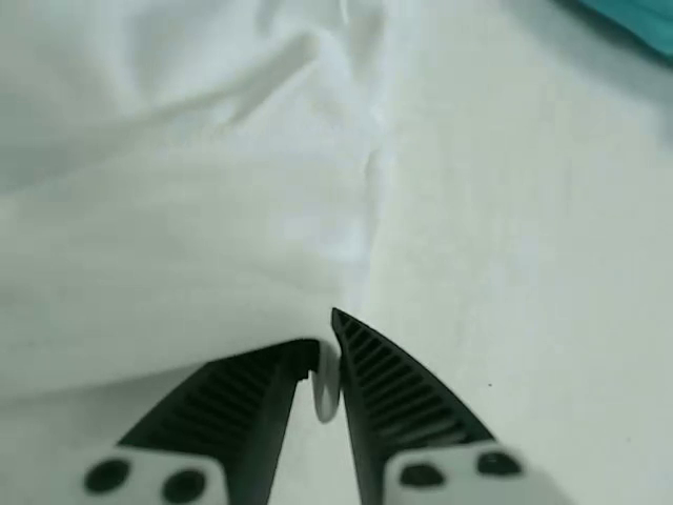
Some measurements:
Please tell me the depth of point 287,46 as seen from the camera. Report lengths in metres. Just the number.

0.137

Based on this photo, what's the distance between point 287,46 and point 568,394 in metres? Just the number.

0.139

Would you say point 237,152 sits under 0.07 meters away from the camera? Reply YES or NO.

NO.

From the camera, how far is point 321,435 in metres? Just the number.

0.137

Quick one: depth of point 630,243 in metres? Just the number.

0.162

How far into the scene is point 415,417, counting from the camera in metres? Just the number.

0.097

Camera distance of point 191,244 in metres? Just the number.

0.133

